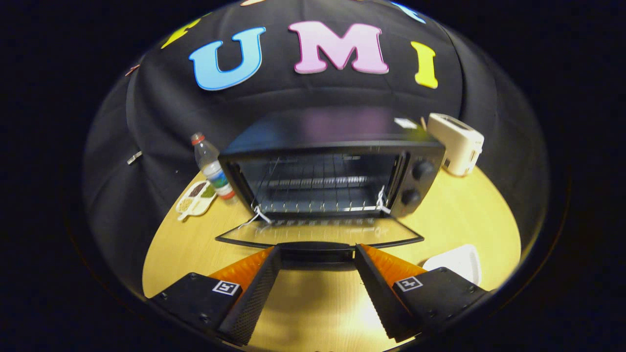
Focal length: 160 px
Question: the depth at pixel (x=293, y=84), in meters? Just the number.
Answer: 0.455

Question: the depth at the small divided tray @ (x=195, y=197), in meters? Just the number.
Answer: 0.386

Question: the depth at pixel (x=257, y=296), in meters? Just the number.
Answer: 0.071

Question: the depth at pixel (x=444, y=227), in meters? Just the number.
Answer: 0.262

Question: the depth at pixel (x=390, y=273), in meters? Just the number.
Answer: 0.085

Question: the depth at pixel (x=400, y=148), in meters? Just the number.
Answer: 0.181

